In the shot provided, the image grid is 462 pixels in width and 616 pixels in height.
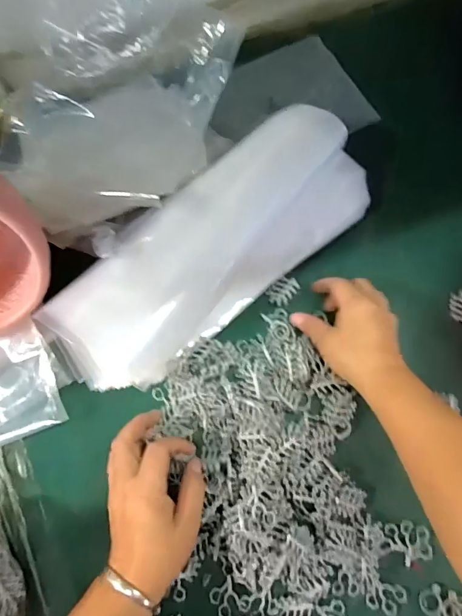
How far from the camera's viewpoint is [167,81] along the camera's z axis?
478 mm

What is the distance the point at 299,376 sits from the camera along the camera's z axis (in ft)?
1.342

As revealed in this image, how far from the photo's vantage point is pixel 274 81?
1.706ft

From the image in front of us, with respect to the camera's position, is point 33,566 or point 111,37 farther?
point 111,37

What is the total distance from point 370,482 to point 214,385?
177 millimetres

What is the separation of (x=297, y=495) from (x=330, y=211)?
0.927 feet

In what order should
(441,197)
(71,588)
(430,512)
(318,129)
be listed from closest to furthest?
(430,512)
(71,588)
(318,129)
(441,197)

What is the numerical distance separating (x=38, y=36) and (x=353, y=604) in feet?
2.027

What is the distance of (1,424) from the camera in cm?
39.6

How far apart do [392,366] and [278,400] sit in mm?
112

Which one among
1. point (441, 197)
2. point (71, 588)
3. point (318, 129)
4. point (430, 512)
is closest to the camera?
point (430, 512)

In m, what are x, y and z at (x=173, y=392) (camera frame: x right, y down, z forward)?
(-0.057, 0.083, 0.407)

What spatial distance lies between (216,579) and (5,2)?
56.6 centimetres

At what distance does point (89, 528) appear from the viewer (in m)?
0.386

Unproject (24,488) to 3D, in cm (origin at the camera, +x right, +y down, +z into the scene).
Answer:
(-19.3, 16.9, 39.0)

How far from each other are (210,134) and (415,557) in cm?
48.4

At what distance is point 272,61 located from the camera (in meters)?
0.526

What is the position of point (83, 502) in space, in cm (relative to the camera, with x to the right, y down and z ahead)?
(-13.8, 18.3, 39.1)

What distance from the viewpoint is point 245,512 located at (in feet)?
1.152

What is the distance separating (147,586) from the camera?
316 mm

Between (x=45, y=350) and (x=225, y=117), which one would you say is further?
(x=225, y=117)

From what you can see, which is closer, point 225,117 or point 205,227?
point 205,227

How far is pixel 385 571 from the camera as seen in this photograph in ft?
1.235
